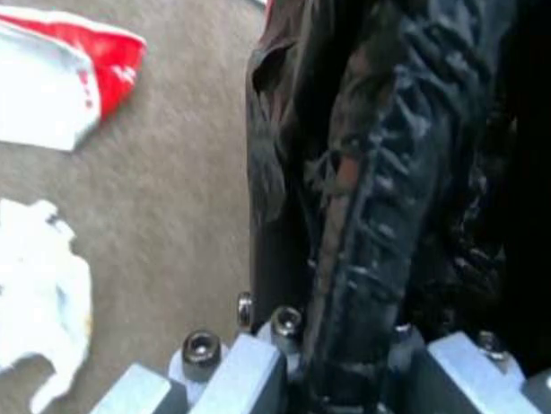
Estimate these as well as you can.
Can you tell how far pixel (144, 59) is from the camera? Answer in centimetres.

From where the picture was taken, pixel (144, 59) is about 43.2 centimetres away.

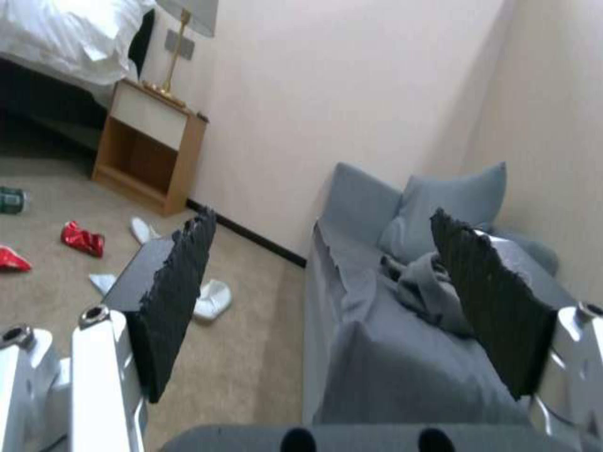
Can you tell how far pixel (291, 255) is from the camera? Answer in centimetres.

From where the picture was taken, pixel (291, 255) is about 201.7 centimetres away.

